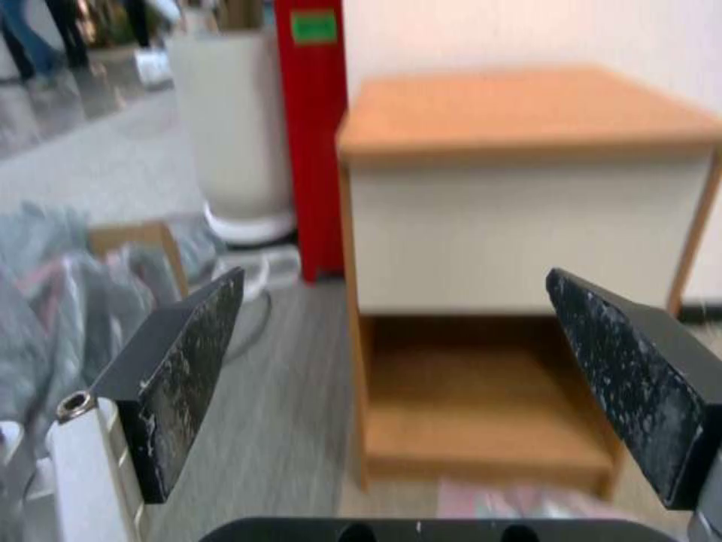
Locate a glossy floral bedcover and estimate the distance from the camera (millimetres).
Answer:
not in this picture
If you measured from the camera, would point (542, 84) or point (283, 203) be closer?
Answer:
point (542, 84)
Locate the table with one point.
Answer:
(526, 114)
